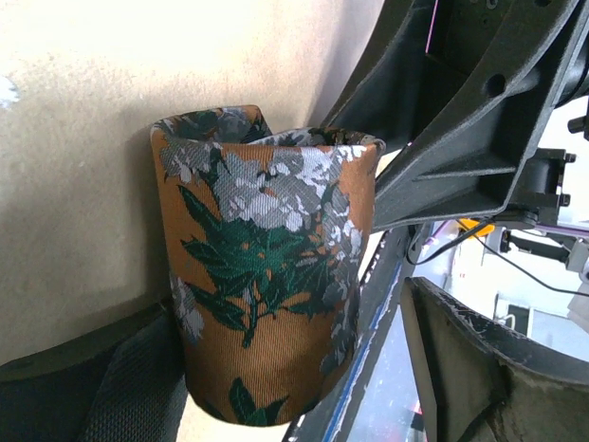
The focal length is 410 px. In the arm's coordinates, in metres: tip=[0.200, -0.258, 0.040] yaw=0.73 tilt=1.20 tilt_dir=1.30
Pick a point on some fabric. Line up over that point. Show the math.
Fabric: pixel (266, 194)
Going straight down, the gripper lands at: (230, 269)
Gap right in the image ≈ -0.047 m, after correcting for the viewing angle (in raw pixels, the point is right of the landing spot)
Gap up in the image ≈ 0.046 m
Image right, in the arm's axes = (cos(yaw), sin(yaw)) = (cos(0.73), sin(0.73)) = (0.745, 0.667)
Image up, in the arm's axes = (-sin(yaw), cos(yaw)) = (-0.667, 0.745)
Move = gap right × image right + gap up × image up = -0.047 × (0.745, 0.667) + 0.046 × (-0.667, 0.745) = (-0.066, 0.003) m
Target = tip + move = (0.200, -0.258) + (-0.066, 0.003) = (0.134, -0.255) m
Distance to move = √((-0.066)² + 0.003²) = 0.066 m
Lined up before moving (within 0.02 m)? 0.066 ≥ 0.02, so no
